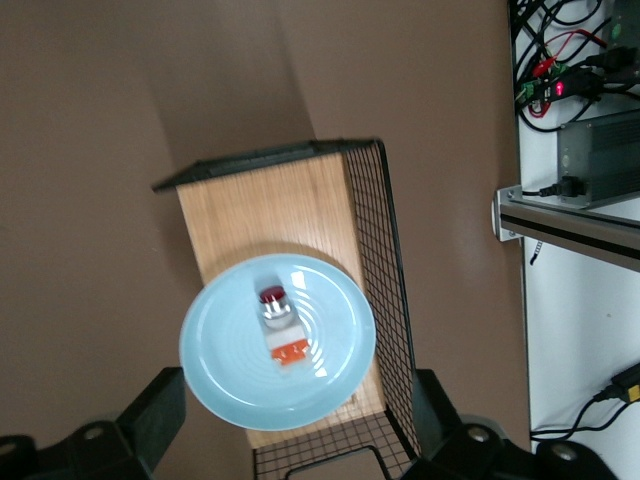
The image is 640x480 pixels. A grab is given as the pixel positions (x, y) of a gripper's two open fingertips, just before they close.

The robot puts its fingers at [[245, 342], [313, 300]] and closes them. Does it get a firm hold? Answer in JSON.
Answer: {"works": true}

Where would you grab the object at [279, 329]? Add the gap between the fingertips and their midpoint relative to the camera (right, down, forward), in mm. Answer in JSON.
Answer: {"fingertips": [[252, 335], [308, 307]], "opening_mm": 59, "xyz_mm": [-41, 73, 369]}

